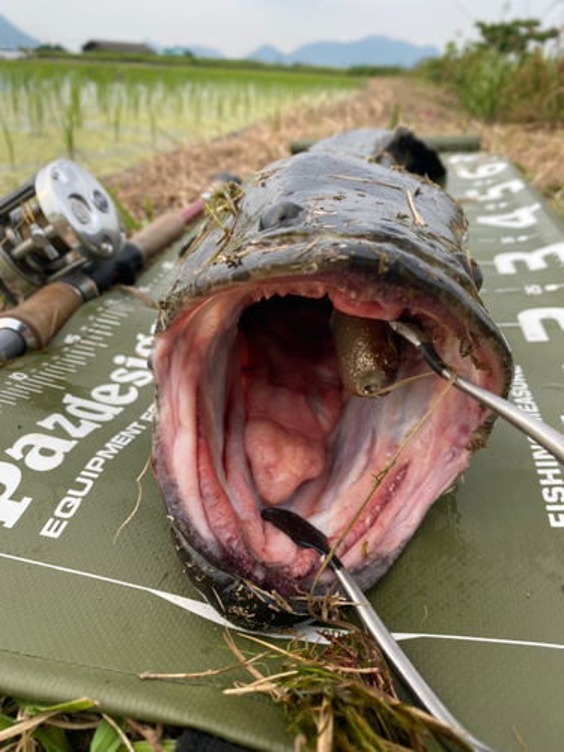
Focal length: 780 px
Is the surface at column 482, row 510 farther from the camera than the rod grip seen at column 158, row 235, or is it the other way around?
rod grip seen at column 158, row 235
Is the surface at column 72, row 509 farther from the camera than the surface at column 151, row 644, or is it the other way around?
surface at column 72, row 509
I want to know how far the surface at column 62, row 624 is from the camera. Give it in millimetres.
250
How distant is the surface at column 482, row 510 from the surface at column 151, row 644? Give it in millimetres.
131
